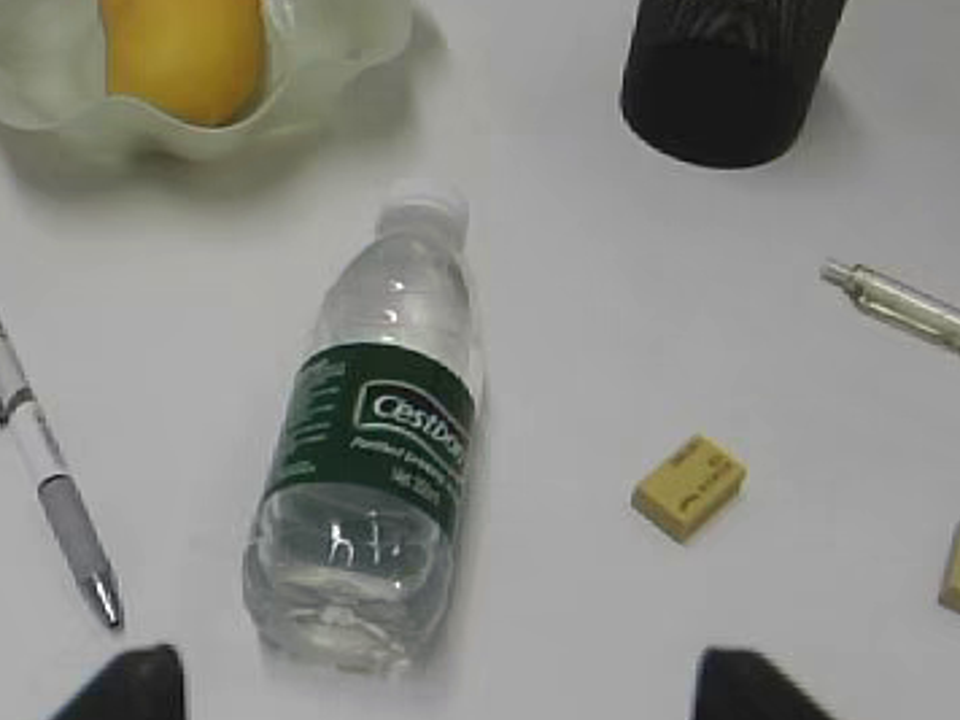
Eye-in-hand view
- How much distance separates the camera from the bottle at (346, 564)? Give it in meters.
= 0.358
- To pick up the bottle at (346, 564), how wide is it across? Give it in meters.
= 0.054
